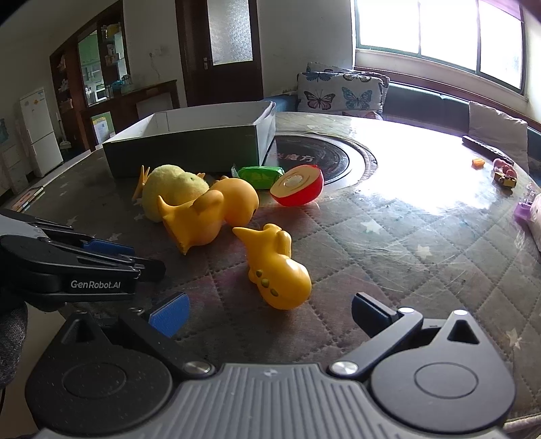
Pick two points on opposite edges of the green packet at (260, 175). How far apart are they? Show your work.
Physical span ≈ 2.8 cm
Edge pixels: (260, 190), (261, 166)
Span in the image = √((261 - 260)² + (190 - 166)²) = 24 px
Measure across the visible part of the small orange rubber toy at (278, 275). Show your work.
Physical span ≈ 5.7 cm
Edge pixels: (256, 229), (295, 308)
Span in the image = √((295 - 256)² + (308 - 229)²) = 88 px
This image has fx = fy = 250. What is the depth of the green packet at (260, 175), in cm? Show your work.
Distance = focal length · physical span / span in the image = 250 · 2.8 / 24 = 29.2 cm
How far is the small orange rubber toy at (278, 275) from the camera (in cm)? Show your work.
Distance = focal length · physical span / span in the image = 250 · 5.7 / 88 = 16.2 cm
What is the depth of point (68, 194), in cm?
35.0
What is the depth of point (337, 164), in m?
0.34
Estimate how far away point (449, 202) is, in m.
0.25
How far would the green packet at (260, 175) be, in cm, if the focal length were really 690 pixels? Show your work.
Distance = focal length · physical span / span in the image = 690 · 2.8 / 24 = 80.5 cm
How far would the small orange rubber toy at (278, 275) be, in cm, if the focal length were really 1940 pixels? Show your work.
Distance = focal length · physical span / span in the image = 1940 · 5.7 / 88 = 125.7 cm
